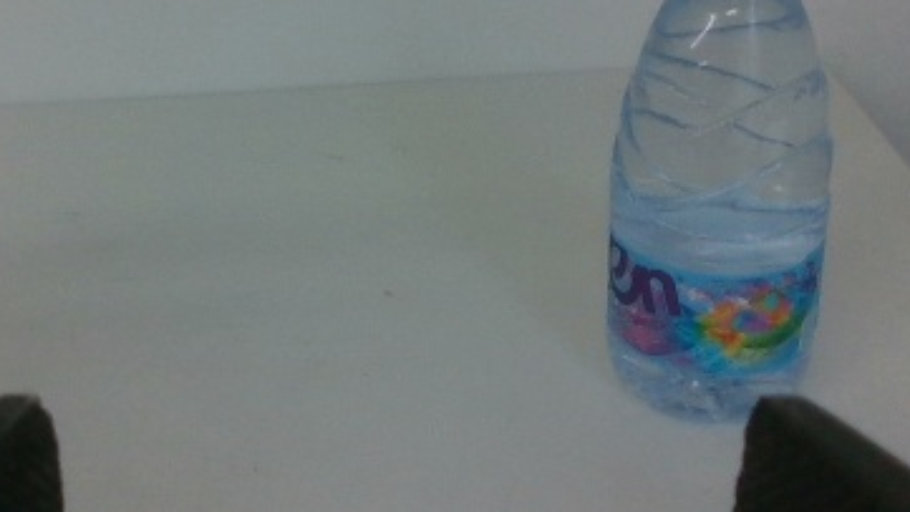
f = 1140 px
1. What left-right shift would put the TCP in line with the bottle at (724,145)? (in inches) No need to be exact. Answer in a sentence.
The TCP must translate sideways to align with the bottle at (724,145), by 4 inches to the right.
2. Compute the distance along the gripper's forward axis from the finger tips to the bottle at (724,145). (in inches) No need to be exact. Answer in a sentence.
The along-axis distance from the fingertips to the bottle at (724,145) works out to 9 inches.
